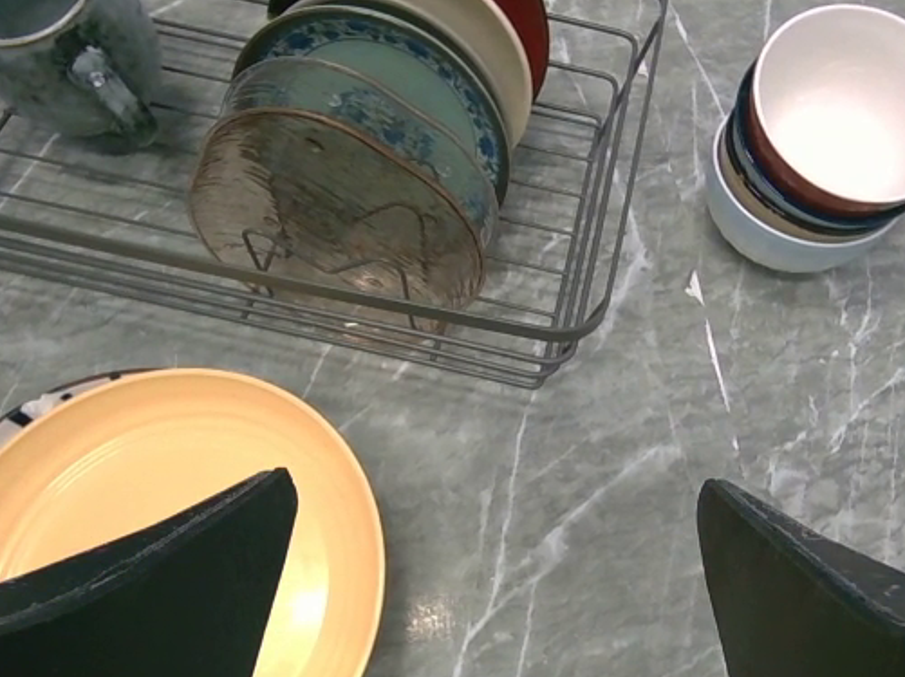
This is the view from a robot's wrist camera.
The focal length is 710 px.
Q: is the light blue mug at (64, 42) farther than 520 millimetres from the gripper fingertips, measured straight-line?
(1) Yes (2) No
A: (2) No
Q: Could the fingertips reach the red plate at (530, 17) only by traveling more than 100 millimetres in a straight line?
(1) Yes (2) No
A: (1) Yes
